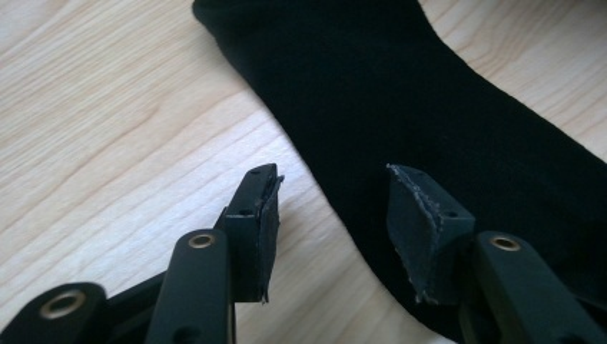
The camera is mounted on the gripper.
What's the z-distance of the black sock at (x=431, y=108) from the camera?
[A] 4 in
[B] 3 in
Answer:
A
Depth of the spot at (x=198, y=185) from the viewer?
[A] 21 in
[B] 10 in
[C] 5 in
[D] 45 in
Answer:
C
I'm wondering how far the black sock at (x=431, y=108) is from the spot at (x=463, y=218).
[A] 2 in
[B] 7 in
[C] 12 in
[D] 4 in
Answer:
A
